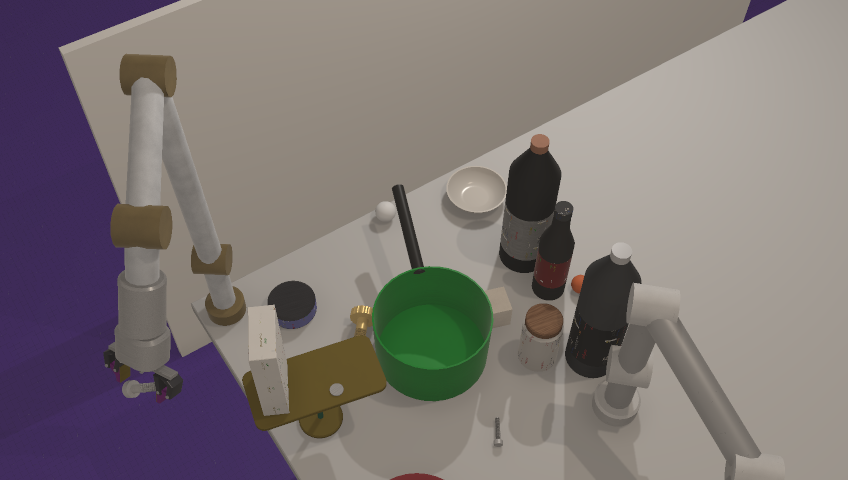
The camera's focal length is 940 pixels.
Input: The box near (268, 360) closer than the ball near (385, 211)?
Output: Yep.
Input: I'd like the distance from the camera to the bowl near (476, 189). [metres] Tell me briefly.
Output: In camera coordinates, the bowl near (476, 189) has a depth of 1.85 m.
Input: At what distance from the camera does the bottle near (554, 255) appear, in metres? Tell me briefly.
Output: From the viewpoint of this photo, the bottle near (554, 255) is 1.59 m away.
